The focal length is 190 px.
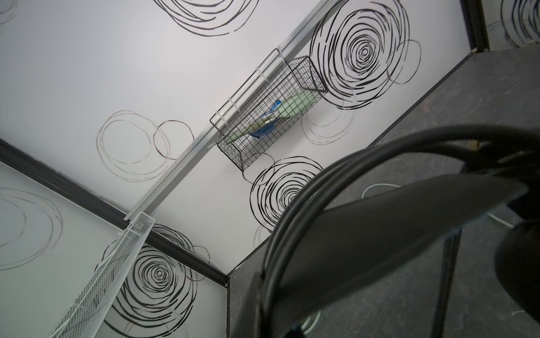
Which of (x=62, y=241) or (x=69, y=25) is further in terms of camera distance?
(x=62, y=241)

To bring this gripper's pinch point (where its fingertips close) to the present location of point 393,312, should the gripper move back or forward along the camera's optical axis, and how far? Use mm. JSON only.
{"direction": "forward", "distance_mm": 254}

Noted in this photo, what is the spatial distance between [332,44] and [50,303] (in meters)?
0.896

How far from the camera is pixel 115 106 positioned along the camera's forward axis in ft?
1.689

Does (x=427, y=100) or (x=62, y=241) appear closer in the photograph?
(x=62, y=241)

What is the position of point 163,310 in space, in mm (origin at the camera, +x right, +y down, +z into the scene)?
(-303, 376, 547)

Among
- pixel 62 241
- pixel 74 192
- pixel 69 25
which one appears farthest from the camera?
pixel 74 192

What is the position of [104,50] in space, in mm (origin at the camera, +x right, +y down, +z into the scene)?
(-403, -279, 465)

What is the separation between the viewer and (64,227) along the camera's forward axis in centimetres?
49.5

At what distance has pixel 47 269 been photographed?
41.8 centimetres

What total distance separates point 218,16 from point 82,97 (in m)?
0.408

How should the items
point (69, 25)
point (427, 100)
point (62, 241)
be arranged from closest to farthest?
point (69, 25)
point (62, 241)
point (427, 100)

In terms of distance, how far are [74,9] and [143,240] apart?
536 mm

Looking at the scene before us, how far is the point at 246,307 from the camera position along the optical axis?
0.073 meters

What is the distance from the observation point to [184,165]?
572 millimetres

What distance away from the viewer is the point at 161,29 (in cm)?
46.8

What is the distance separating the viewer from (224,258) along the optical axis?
78.8cm

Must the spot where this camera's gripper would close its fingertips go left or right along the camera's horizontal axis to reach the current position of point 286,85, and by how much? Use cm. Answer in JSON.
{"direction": "right", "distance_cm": 5.4}

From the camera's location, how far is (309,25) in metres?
0.504

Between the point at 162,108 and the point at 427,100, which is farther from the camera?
the point at 427,100

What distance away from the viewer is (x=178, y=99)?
1.758ft

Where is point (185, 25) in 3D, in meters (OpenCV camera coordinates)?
(-0.208, -0.343, 0.473)

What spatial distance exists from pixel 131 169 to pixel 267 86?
1.578 ft

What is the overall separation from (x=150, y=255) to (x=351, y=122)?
2.643 feet

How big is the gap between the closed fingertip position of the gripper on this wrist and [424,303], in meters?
0.395

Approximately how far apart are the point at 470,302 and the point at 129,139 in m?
0.819

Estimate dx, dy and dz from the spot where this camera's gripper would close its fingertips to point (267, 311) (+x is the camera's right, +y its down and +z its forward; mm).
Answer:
(1, -6, -30)
